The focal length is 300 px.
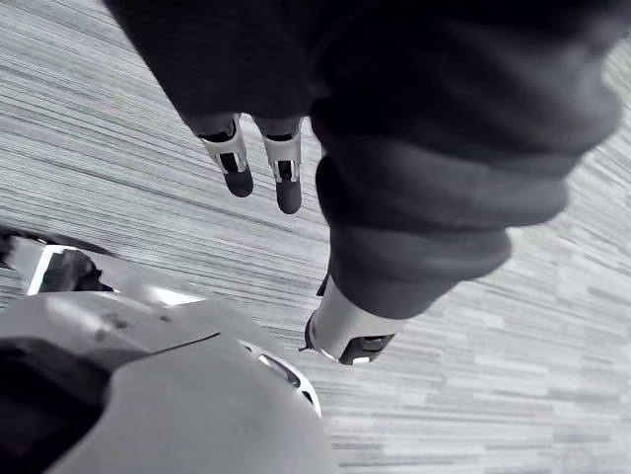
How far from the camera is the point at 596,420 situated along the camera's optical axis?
1068 mm

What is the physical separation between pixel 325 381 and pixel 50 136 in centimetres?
68.1

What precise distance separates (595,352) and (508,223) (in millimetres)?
1466

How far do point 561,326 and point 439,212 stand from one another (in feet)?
4.20

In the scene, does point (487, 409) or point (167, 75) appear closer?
point (167, 75)

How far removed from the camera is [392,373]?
0.73 metres

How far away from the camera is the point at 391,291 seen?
8.4cm

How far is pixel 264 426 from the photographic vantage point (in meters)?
0.14

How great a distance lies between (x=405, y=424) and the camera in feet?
2.39

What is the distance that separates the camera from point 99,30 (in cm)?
54.0

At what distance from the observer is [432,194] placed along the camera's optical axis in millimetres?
61

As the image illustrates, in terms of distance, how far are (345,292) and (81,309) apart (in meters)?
0.15

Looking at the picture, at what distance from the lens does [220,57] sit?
0.251 ft

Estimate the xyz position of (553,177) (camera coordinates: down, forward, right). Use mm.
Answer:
(-15, 62, 48)

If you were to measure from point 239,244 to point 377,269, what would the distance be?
0.56m

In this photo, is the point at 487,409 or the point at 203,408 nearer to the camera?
the point at 203,408

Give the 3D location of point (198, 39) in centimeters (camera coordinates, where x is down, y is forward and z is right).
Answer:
(-4.9, 7.0, -2.9)

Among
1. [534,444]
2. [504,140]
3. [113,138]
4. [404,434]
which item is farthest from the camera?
[534,444]

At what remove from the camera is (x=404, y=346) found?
75.1 centimetres

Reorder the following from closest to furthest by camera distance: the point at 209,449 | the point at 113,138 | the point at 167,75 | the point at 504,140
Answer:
the point at 504,140 → the point at 167,75 → the point at 209,449 → the point at 113,138

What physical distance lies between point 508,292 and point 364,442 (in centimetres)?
62.5

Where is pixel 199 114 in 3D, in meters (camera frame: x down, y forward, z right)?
(-0.049, 0.110, -0.046)

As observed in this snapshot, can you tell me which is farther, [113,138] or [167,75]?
[113,138]
